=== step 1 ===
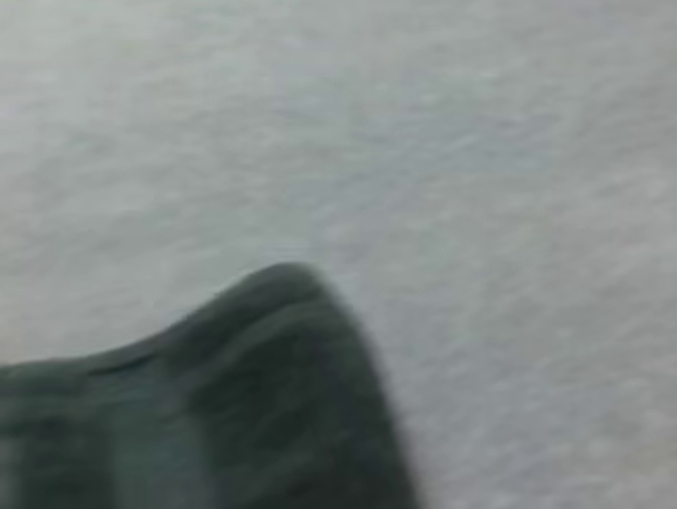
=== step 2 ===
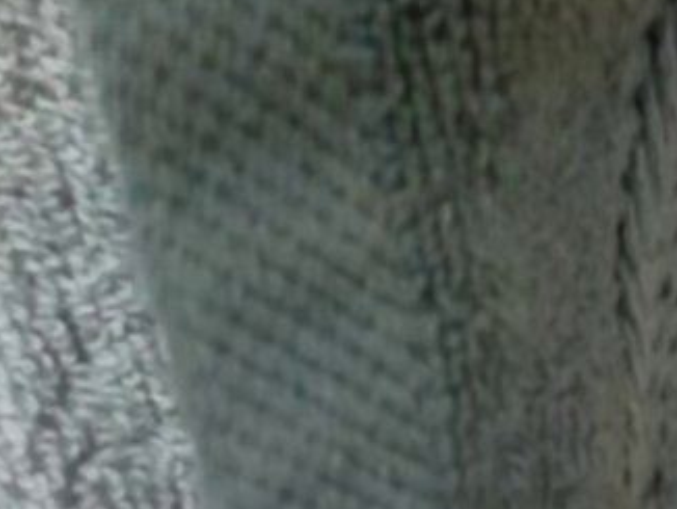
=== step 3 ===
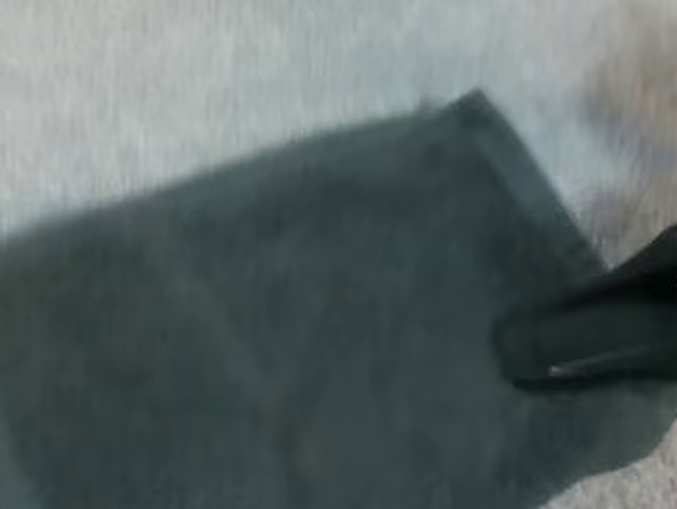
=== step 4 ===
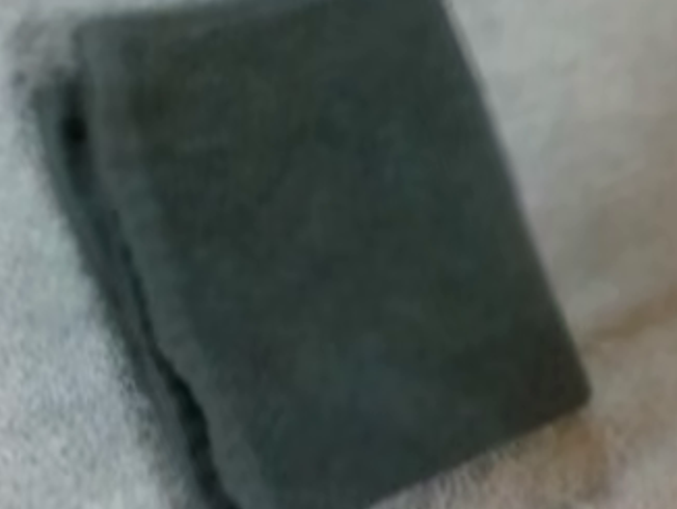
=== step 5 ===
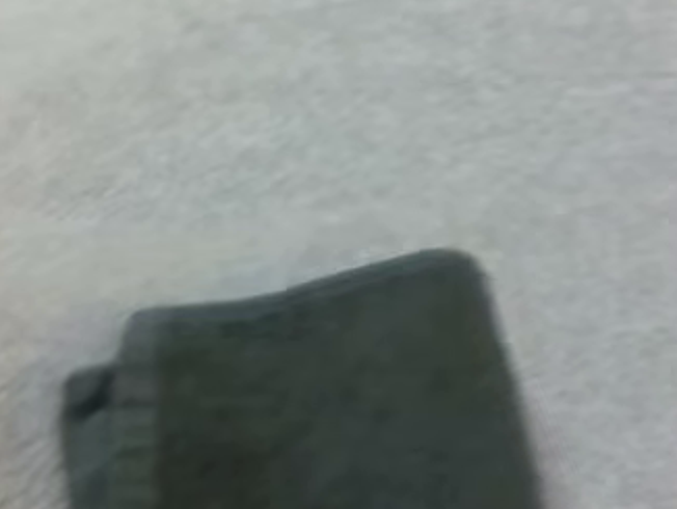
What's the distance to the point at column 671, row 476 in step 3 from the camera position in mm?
About 462 mm.

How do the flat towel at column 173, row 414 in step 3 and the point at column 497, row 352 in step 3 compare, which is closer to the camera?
Closer: the flat towel at column 173, row 414 in step 3

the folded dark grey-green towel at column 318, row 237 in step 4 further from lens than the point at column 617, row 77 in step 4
no

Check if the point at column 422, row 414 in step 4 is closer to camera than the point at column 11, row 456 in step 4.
no

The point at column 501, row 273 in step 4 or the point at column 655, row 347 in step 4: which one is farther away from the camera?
It's the point at column 655, row 347 in step 4.

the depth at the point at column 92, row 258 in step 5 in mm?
Its depth is about 467 mm.

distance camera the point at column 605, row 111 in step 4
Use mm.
Roughly 489 mm from the viewpoint.

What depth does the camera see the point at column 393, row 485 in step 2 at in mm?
Depth: 96 mm.

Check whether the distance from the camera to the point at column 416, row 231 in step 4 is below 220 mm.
no

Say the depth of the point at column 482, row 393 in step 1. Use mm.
That's 409 mm.

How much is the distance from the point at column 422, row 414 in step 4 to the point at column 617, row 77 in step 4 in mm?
Close to 195 mm.

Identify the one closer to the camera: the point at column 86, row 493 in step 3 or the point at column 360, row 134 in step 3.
The point at column 86, row 493 in step 3 is the nearer one.

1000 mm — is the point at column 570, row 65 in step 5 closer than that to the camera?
yes

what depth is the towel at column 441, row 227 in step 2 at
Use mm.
The camera is 99 mm from the towel at column 441, row 227 in step 2.

